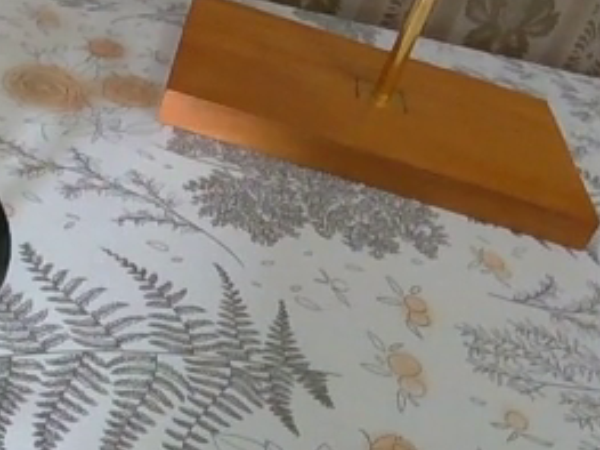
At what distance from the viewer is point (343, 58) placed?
482mm

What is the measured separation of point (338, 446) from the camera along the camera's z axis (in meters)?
0.290

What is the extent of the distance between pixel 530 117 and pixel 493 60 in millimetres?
113

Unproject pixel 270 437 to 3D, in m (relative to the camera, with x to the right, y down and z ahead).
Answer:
(-0.010, 0.066, 0.283)

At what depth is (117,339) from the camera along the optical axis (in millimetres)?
291

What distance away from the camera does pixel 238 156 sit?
1.324 ft

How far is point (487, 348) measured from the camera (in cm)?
35.7

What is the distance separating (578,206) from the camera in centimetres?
43.8

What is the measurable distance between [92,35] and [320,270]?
185 millimetres

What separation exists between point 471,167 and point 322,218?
0.088m

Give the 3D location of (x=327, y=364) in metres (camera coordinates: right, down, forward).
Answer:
(0.009, 0.048, 0.318)

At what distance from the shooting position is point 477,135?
0.463m

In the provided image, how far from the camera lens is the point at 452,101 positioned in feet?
1.593

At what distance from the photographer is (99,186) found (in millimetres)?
351

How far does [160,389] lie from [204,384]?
0.60 inches

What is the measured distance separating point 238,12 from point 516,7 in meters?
0.224

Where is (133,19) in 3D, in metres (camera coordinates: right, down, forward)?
(-0.091, -0.112, 0.475)
